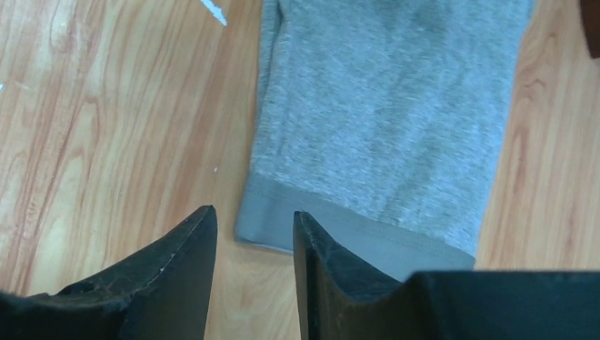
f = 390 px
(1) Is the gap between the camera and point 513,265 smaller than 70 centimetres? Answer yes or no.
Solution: yes
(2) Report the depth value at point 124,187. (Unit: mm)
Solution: 175 millimetres
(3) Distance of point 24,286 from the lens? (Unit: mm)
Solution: 156 millimetres
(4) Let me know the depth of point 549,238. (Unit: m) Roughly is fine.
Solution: 0.32 metres
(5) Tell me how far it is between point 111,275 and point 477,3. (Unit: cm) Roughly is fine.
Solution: 27 centimetres
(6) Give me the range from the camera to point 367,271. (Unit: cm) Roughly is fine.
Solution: 9 centimetres
